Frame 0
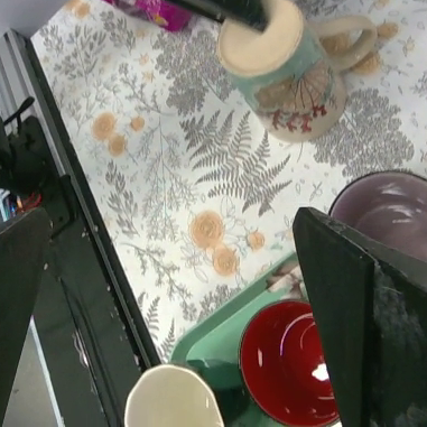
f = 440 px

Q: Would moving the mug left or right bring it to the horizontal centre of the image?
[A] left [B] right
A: [A]
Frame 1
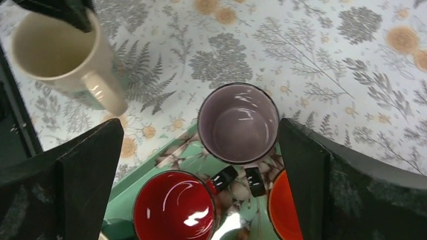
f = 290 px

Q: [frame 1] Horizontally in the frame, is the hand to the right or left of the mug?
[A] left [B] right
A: [B]
